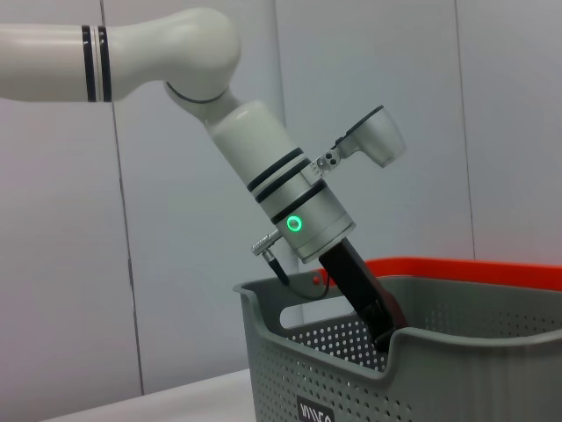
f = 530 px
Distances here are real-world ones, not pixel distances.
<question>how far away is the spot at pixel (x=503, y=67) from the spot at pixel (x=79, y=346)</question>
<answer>About 726 mm, straight-line.</answer>
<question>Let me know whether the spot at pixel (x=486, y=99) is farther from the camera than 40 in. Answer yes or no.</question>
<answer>no</answer>
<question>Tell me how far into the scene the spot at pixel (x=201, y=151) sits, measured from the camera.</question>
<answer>Roughly 912 mm.</answer>
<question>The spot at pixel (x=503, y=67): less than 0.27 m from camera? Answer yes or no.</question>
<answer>no</answer>
